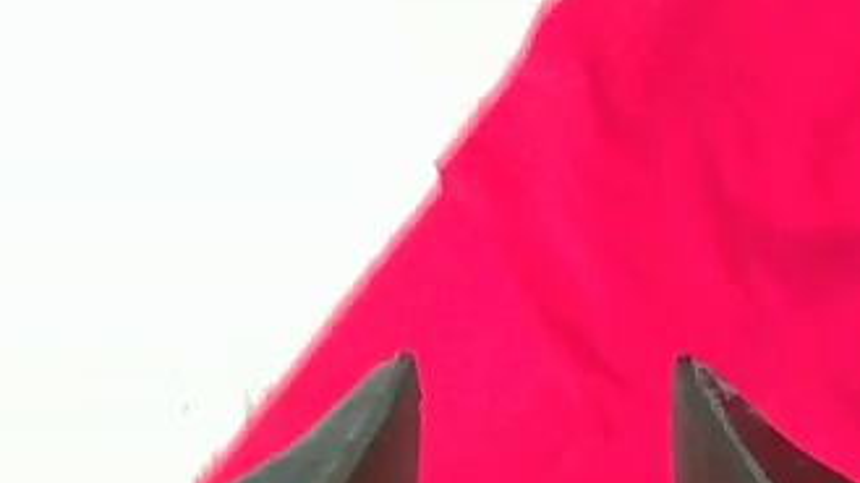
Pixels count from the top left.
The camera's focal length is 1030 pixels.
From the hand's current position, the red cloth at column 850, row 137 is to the right.
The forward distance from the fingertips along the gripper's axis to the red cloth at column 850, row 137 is 151mm.
